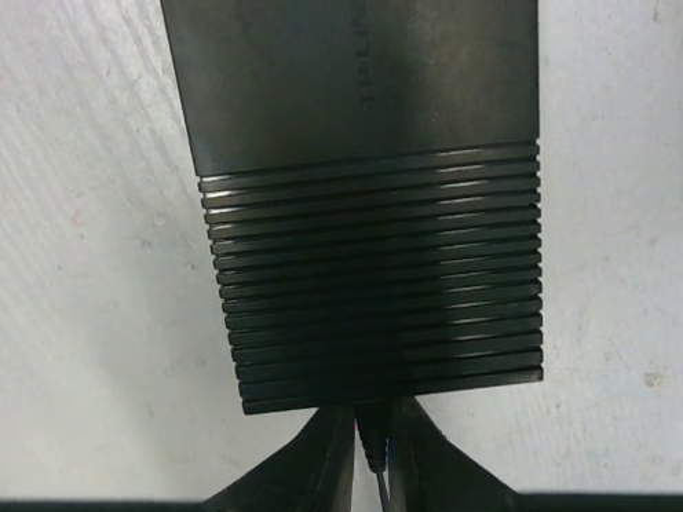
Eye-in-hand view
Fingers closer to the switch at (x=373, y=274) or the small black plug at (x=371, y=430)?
the small black plug
